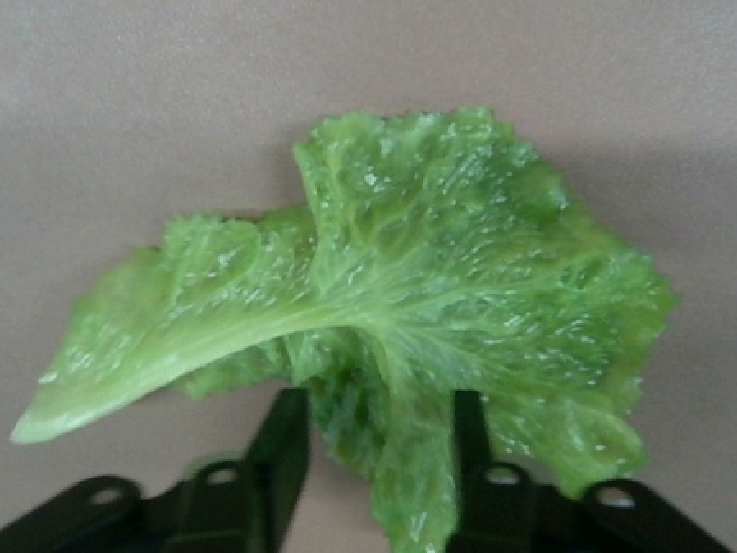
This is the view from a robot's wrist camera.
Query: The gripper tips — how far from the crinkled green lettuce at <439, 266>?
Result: approximately 5 cm
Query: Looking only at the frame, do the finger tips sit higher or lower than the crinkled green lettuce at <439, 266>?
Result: lower
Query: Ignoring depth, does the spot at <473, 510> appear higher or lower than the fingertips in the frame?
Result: lower
